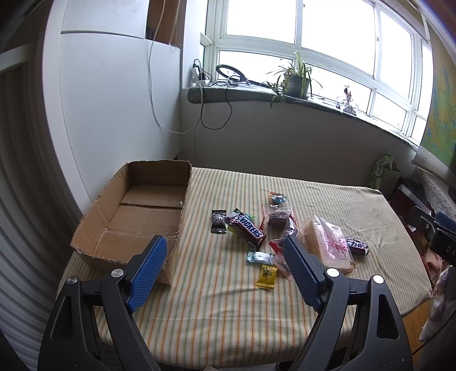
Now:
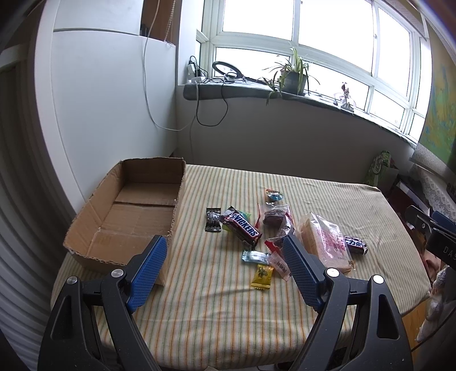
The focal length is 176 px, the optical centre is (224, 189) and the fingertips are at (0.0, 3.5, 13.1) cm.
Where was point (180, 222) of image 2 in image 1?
[186, 223]
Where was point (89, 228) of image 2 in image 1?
[96, 228]
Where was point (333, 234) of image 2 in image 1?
[336, 236]
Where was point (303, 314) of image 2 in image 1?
[306, 313]
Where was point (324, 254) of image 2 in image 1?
[326, 255]
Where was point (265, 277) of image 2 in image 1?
[269, 277]
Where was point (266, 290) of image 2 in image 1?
[270, 289]
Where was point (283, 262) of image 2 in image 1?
[286, 263]
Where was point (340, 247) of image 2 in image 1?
[342, 248]
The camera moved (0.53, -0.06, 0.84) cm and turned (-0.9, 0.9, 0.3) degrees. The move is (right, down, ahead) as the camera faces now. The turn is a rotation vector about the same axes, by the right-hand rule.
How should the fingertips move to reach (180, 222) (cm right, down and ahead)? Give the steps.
In image 1: (186, 223)
Lens distortion: small
Corrected for the turn = (186, 223) rotated by (0.9, -0.9, -0.3) degrees = (183, 220)
Shift in x = 183 - 180 = 3 px, too small to triangulate
Depth: about 31.2 cm
Right of the camera: about -8.1 cm
Down from the camera: about 6.0 cm
From the fingertips = (right, down, depth) - fingertips = (-8.1, 6.0, 31.2) - (0.0, 3.5, 13.1) = (-8.1, 2.5, 18.1) cm
Between the fingers? no
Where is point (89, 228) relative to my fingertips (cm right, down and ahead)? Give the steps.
In image 1: (96, 228)
Lens distortion: too large to triangulate
Depth: about 23.8 cm
Right of the camera: about -24.0 cm
Down from the camera: about 6.9 cm
From the fingertips = (right, down, depth) - fingertips = (-24.0, 6.9, 23.8) - (0.0, 3.5, 13.1) = (-24.0, 3.4, 10.7) cm
Between the fingers? no
